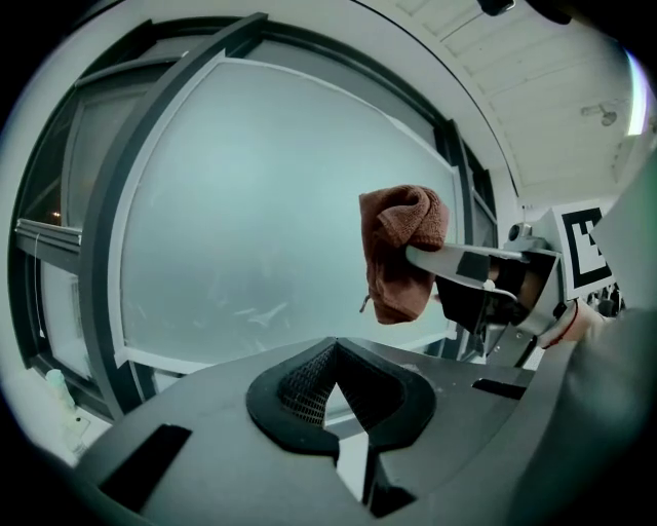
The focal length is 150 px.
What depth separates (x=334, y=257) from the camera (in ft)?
1.686

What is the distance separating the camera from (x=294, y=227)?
45.8 cm

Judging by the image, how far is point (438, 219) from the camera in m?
0.102

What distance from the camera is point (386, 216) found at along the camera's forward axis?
120 mm

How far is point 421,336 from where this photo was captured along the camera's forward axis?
72.5 cm

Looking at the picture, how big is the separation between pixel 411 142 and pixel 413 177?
247 millimetres

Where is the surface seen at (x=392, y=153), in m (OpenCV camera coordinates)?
(0.303, -0.524, 0.634)

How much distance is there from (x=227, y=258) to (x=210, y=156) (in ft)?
1.048

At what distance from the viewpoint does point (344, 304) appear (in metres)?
0.532

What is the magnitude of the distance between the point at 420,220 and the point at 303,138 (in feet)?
1.854

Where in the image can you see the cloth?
(399,252)

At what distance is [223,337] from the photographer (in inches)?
14.79

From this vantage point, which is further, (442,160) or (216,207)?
(442,160)

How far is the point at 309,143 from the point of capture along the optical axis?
1.545 feet

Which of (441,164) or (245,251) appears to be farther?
(441,164)

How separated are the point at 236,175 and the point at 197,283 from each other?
32.9 cm

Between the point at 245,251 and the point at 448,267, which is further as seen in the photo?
the point at 245,251

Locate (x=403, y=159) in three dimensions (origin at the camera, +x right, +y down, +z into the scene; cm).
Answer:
(37.8, -52.2, 66.7)
